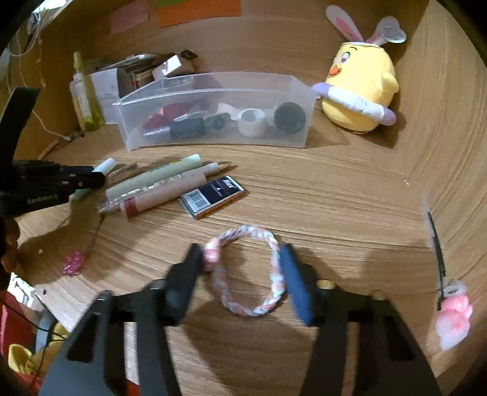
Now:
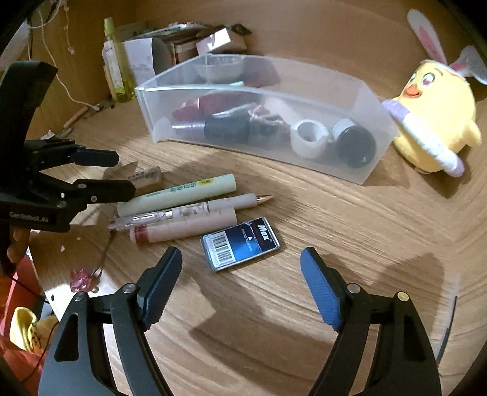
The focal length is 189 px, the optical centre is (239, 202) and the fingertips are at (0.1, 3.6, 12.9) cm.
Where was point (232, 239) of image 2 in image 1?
[204, 192]
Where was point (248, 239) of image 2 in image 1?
[217, 189]
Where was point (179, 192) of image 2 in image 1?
[157, 171]
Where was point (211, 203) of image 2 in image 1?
[184, 173]
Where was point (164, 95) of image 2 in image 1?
[136, 107]
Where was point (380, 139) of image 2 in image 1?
[306, 106]
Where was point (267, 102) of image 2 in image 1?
[215, 106]
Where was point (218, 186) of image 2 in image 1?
[188, 162]
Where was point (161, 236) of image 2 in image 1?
[146, 202]
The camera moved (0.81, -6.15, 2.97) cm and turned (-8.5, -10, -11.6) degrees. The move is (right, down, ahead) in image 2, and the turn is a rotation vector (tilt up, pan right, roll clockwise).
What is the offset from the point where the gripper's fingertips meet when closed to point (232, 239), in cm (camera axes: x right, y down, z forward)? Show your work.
In image 1: (204, 192)
Lens distortion: small
With the camera's turn undone = (204, 192) rotated by (8.5, 10, 11.6) degrees = (242, 160)
Parallax in y = 160 - 239 = -79 px
Pixels from centre = 160 - 202 = -42 px
Depth = (focal length * move down - pixels from centre * move ahead) / parallax = (189 * (-6.15) - (-42) * 2.97) / (-79) = (-1162.35 - (-124.74)) / (-79) = -1037.61 / (-79) = 13.1 cm
Right of the camera = (x - centre x) * depth / focal length = (232 - 239) * 13.1 / 189 = -0.5 cm
Down from the camera = (y - centre y) * depth / focal length = (239 - 202) * 13.1 / 189 = 2.6 cm
Offset = (right, down, depth) - fingertips = (-0.5, 2.6, 13.1) - (0.1, 3.6, 12.9) = (-0.6, -1.0, 0.2) cm
Between the fingers? maybe
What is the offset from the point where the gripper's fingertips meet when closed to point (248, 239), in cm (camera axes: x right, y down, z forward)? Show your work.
In image 1: (217, 189)
Lens distortion: small
With the camera's turn undone = (217, 189) rotated by (8.5, 10, 11.6) degrees = (256, 160)
Parallax in y = 160 - 239 = -79 px
Pixels from centre = 160 - 202 = -42 px
Depth = (focal length * move down - pixels from centre * move ahead) / parallax = (189 * (-6.15) - (-42) * 2.97) / (-79) = (-1162.35 - (-124.74)) / (-79) = -1037.61 / (-79) = 13.1 cm
Right of the camera = (x - centre x) * depth / focal length = (248 - 239) * 13.1 / 189 = 0.6 cm
Down from the camera = (y - centre y) * depth / focal length = (239 - 202) * 13.1 / 189 = 2.6 cm
Offset = (right, down, depth) - fingertips = (0.6, 2.6, 13.1) - (0.1, 3.6, 12.9) = (0.5, -1.0, 0.2) cm
Between the fingers? maybe
